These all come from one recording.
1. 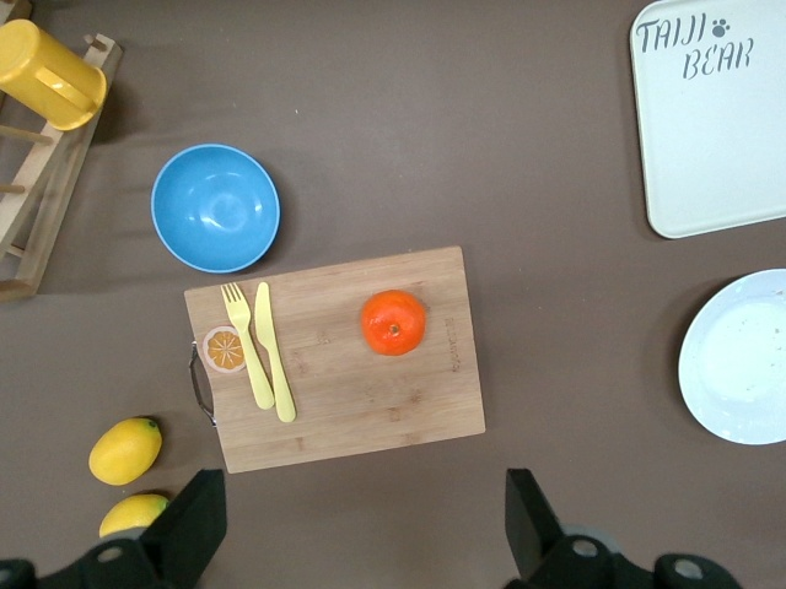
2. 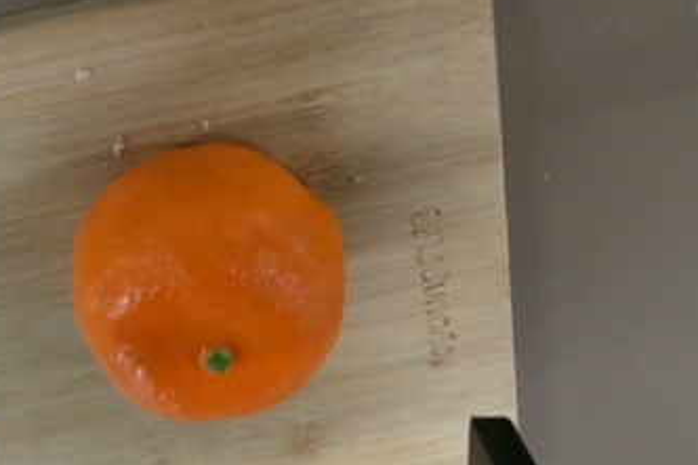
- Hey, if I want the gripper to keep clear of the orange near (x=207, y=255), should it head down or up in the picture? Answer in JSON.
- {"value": "down"}
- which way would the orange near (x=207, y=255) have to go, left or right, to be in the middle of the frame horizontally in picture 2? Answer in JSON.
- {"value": "right"}
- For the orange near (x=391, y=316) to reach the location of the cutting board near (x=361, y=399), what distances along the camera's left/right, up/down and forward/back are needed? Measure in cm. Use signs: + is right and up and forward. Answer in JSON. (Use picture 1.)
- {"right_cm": -3.7, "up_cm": -10.5, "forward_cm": 7.6}
